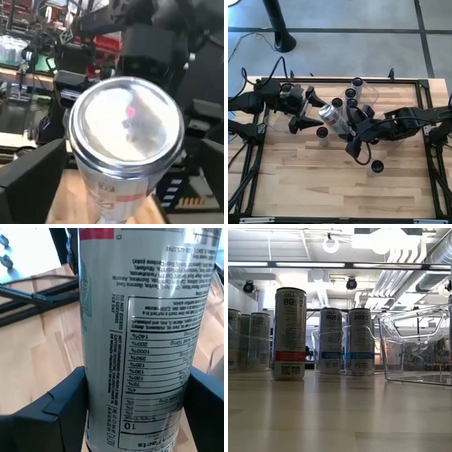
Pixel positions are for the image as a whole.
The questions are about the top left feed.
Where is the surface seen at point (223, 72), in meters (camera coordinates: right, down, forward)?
(1.377, -0.489, 2.457)

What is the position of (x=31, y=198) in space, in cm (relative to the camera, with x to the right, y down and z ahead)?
(-2.9, 3.1, 7.2)

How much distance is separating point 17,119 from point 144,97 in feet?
7.753

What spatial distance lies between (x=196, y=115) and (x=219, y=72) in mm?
2667

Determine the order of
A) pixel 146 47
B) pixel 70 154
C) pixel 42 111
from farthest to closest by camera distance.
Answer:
pixel 42 111
pixel 70 154
pixel 146 47

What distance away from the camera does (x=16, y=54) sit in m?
1.716

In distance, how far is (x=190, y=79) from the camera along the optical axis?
2.874 metres

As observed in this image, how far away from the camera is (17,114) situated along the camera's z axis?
2.315 meters

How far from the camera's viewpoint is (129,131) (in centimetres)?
9.9

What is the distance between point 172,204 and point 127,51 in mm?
867

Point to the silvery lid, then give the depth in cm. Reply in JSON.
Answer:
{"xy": [127, 127], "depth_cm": 10.0}

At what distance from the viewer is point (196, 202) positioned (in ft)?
6.835

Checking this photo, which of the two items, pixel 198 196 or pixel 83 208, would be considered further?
pixel 198 196

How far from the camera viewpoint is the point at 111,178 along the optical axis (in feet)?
0.301

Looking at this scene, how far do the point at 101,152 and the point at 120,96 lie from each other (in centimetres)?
3.3

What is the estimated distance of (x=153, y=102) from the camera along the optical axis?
0.107 m

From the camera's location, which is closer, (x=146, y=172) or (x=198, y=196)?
(x=146, y=172)

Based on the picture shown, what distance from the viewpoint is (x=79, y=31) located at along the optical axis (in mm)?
430
